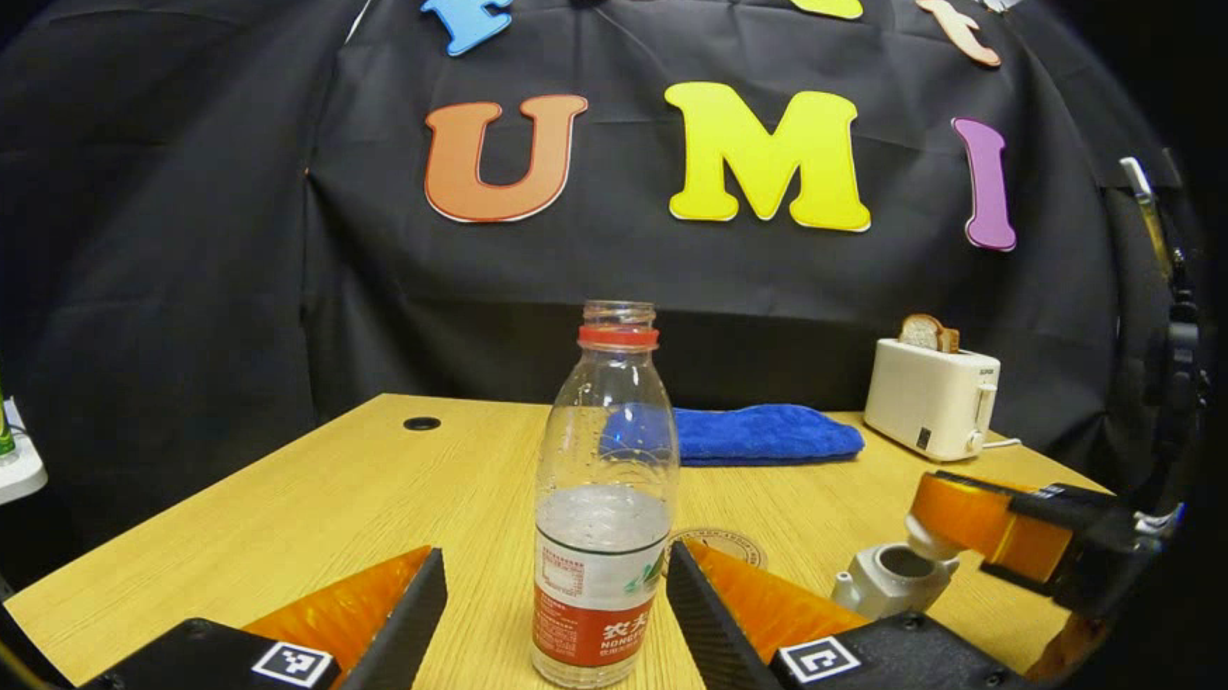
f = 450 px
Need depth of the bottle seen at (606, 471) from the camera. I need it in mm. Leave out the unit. 148
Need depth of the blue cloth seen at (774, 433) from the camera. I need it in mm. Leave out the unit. 490
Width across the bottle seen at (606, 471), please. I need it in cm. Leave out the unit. 5.1
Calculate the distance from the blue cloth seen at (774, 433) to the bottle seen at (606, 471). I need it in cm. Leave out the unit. 42.0
